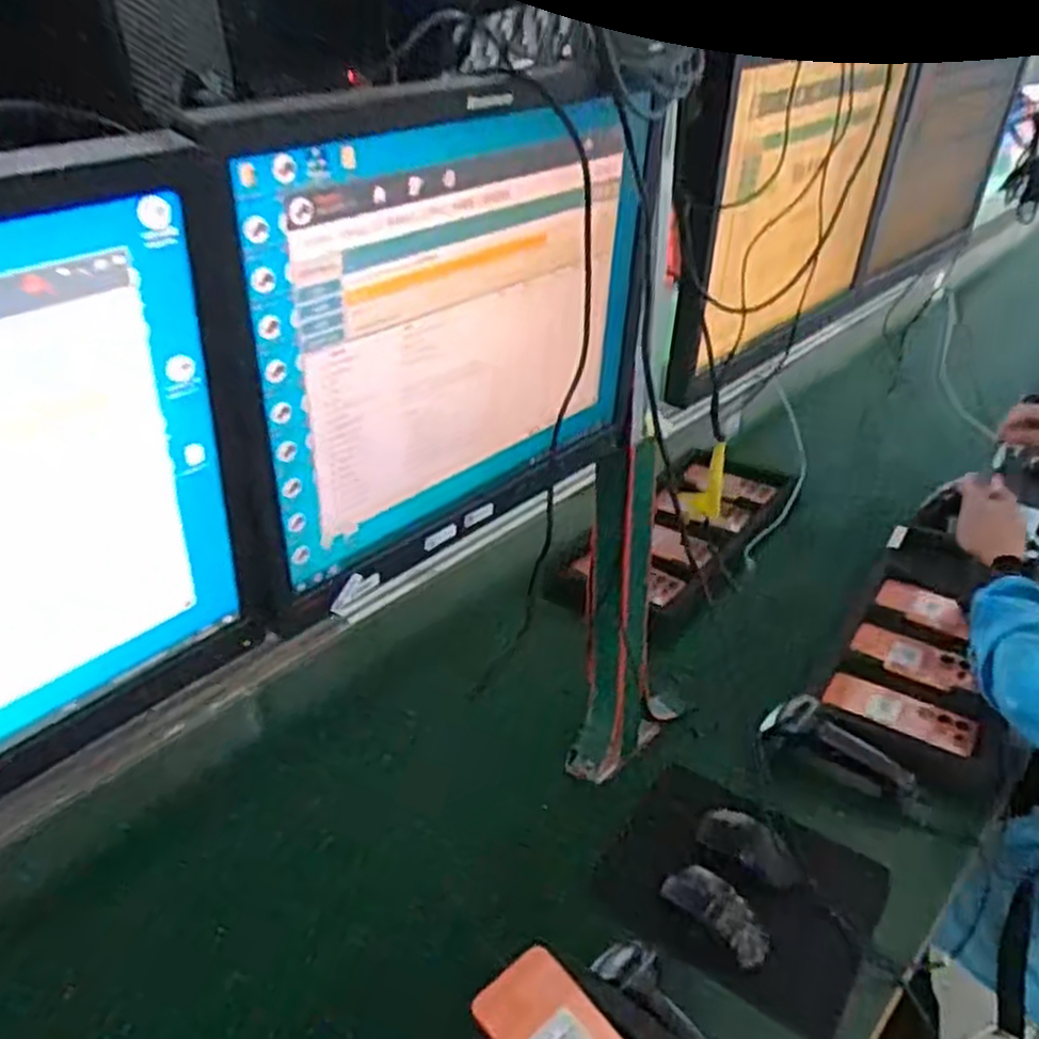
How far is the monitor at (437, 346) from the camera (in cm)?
56.7
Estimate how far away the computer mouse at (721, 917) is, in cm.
83.8
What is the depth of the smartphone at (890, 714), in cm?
107.2
